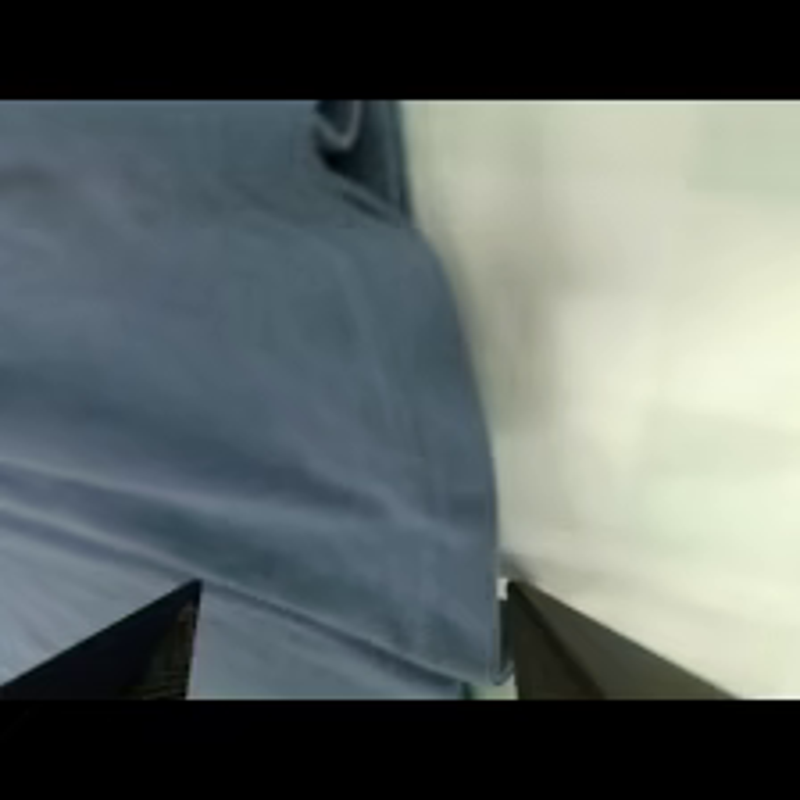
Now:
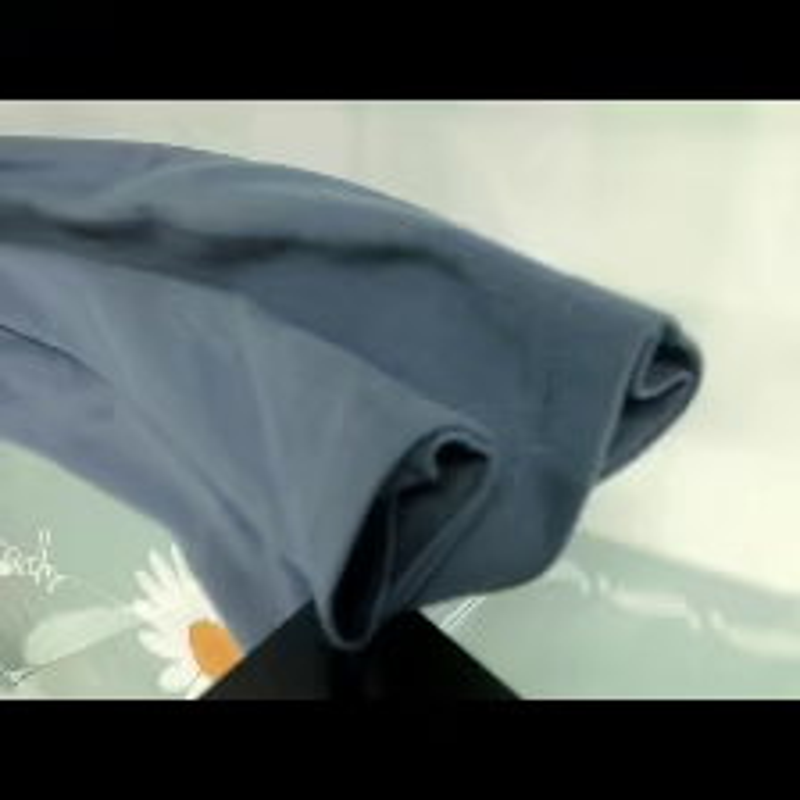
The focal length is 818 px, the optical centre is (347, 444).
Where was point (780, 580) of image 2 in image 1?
[587, 605]
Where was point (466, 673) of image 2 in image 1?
on the gripper
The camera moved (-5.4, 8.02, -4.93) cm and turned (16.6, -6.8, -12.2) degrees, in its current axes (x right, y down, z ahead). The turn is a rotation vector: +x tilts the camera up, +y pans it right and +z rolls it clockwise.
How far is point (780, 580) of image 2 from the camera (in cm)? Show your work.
In image 1: (587, 605)
Lens distortion: small
With the camera's turn undone = (587, 605) rotated by (-16.6, 6.8, 12.2) degrees = (659, 956)
Shift in y = 956 - 580 = 376 px
Pixels from centre = 956 - 444 = 512 px
Depth = (focal length * move down - pixels from centre * move ahead) / shift = (818 * 8.02 - 512 * (-4.93)) / 376 = (6560.36 - (-2524.16)) / 376 = 9084.52 / 376 = 24.2 cm
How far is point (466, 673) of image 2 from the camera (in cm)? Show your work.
In image 1: it moves with the camera, so can't triangulate
Depth: about 14.1 cm
